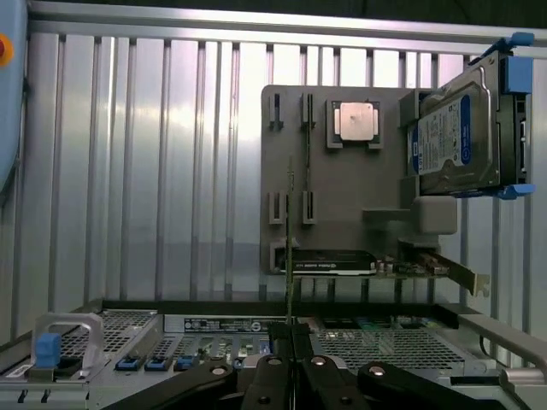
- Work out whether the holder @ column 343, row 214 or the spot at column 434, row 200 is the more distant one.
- The holder @ column 343, row 214 is further away.
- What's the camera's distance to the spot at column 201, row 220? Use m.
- The spot at column 201, row 220 sits about 0.385 m away.
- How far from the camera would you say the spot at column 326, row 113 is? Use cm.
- Maybe 37.9 cm.
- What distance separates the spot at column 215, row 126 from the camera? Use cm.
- Close to 38.9 cm.
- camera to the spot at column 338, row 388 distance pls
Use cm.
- Estimated at 8.9 cm.
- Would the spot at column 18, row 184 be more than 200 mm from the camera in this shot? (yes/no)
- Yes
